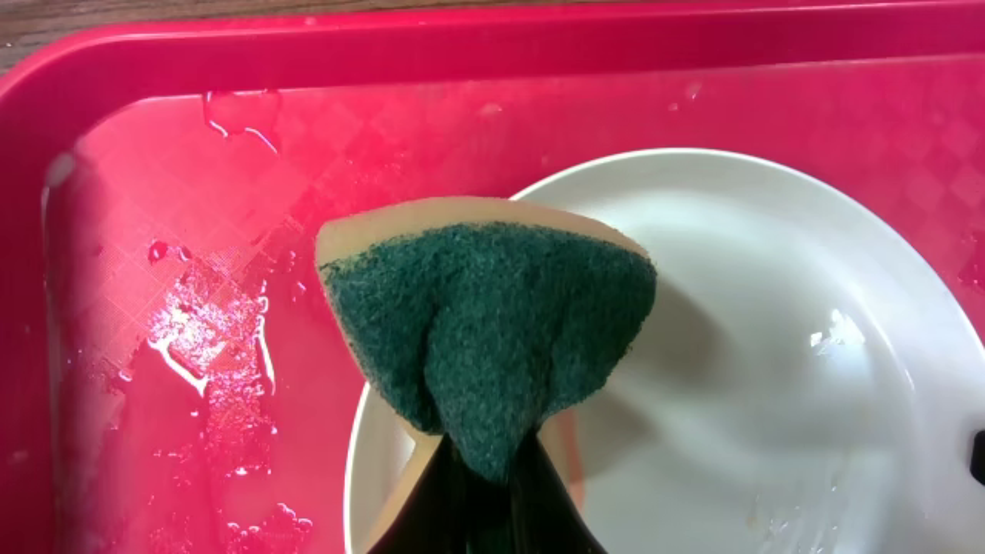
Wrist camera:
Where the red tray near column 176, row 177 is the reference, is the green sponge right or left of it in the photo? right
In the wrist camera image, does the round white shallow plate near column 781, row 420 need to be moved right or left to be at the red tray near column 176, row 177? left
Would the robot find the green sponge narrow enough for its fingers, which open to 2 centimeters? no
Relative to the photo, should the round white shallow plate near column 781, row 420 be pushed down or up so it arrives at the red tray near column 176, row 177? up
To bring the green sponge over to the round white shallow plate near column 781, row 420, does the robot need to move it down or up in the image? down
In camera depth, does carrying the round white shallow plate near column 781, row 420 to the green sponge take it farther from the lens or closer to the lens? closer
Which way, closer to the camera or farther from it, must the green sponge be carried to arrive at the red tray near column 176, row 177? farther
